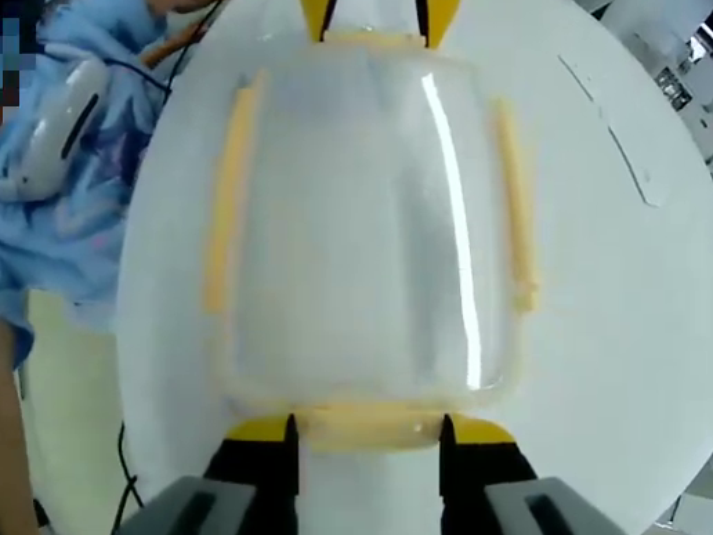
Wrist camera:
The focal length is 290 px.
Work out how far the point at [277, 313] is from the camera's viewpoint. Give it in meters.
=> 0.183 m.
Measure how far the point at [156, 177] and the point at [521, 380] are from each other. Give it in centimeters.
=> 34.8 cm or so.
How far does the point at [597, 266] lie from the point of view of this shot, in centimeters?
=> I'd say 19.7 cm.
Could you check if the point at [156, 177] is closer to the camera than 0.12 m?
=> no
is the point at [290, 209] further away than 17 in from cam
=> no
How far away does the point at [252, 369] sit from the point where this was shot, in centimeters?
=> 17.3 cm from the camera.
